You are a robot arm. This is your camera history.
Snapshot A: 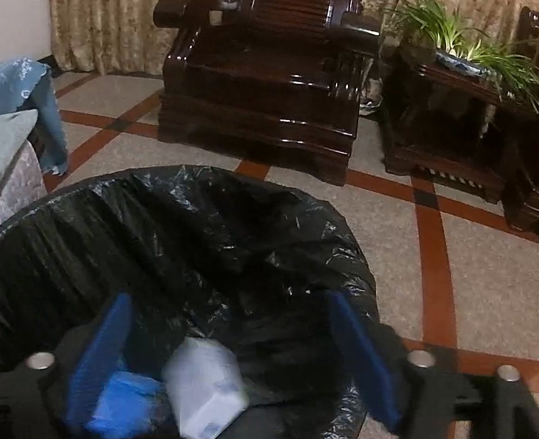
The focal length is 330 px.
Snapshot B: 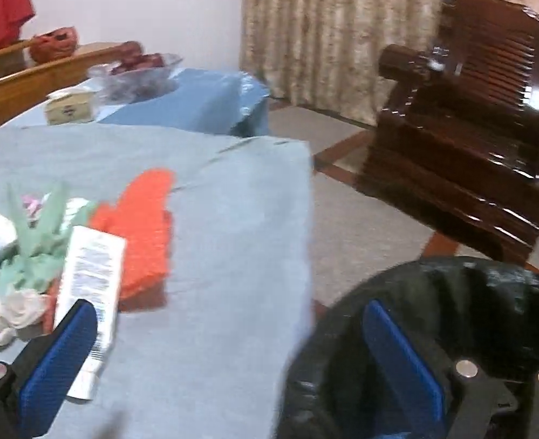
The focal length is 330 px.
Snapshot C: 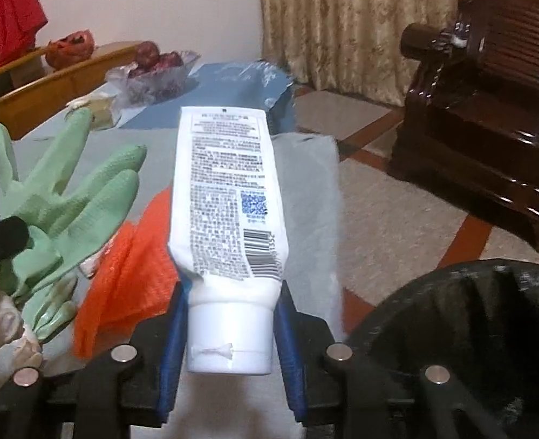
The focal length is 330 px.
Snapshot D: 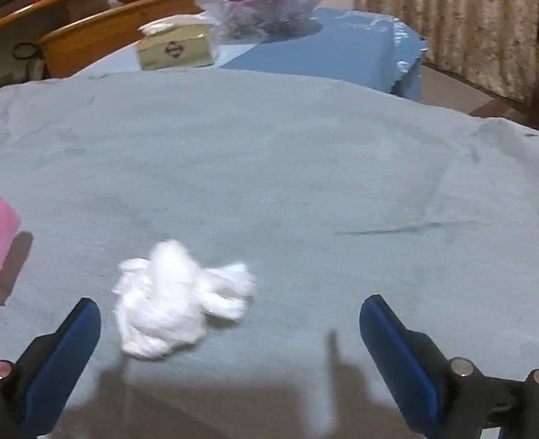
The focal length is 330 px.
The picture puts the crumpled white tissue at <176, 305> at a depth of 0.129 metres.
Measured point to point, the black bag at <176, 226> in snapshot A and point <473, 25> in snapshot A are 1.885 metres apart.
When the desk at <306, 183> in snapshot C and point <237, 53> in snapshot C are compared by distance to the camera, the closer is the desk at <306, 183> in snapshot C.
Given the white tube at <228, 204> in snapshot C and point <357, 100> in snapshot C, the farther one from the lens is point <357, 100> in snapshot C.
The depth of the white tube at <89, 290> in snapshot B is 0.220 metres.
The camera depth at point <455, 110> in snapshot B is 1.421 metres.
